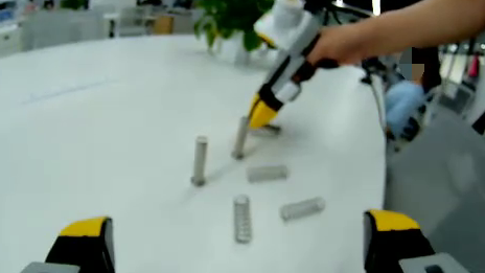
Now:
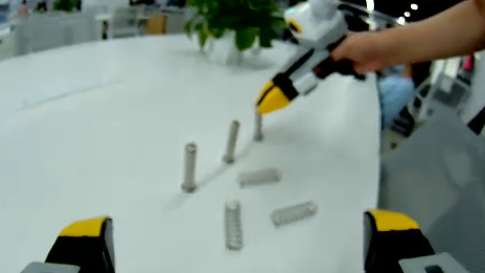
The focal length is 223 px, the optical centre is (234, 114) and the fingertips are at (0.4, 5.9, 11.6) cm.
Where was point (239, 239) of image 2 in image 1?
[247, 233]
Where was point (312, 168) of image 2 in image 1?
[319, 166]
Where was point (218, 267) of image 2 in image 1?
[225, 262]
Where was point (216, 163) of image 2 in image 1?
[226, 158]
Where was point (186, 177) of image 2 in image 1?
[196, 171]
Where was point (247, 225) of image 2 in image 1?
[255, 219]
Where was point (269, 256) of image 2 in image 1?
[277, 251]
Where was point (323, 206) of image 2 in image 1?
[330, 203]
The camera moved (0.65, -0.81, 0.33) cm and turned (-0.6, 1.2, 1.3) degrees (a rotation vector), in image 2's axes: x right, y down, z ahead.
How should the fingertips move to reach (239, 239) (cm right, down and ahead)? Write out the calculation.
Same point in image 1: (247, 233)
Lens distortion: too large to triangulate
Estimated depth ≈ 18.4 cm
Right of the camera ≈ 0.4 cm
Down from the camera ≈ 11.6 cm
Offset = (right, down, depth) − fingertips = (0.4, 11.6, 18.4) − (0.4, 5.9, 11.6) = (0.0, 5.7, 6.8) cm
If I closed now, would that point be between the fingertips? no
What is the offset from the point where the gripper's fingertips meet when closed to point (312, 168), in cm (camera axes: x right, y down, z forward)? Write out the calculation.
Same point in image 1: (319, 166)
Lens distortion: small
With the camera's turn undone = (319, 166) rotated by (0.6, -1.2, -1.3) degrees = (315, 161)
Shift in y = 161 − 168 = -7 px, too small to triangulate
Estimated depth ≈ 30.3 cm
Right of the camera ≈ 11.2 cm
Down from the camera ≈ 7.8 cm
Offset = (right, down, depth) − fingertips = (11.2, 7.8, 30.3) − (0.4, 5.9, 11.6) = (10.8, 1.9, 18.7) cm
If I closed now, would that point be between the fingertips? no
